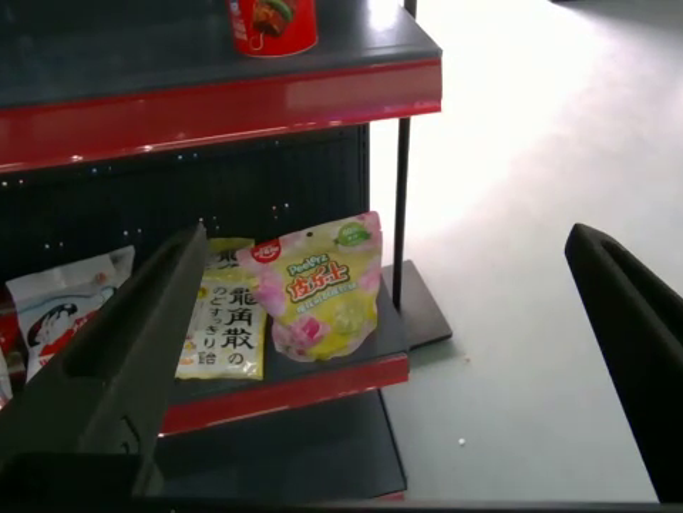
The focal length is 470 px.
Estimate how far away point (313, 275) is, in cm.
57.7
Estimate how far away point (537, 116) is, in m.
2.19
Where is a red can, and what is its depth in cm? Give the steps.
Location: (275, 30)
Edge pixels: (232, 28), (316, 28)
Apparent size = 316 - 232 = 84 px
True size ≈ 6.2 cm
Distance from the camera = focal length × true size / apparent size = 470 × 6.2 / 84 = 34.7 cm
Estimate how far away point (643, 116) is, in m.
2.20
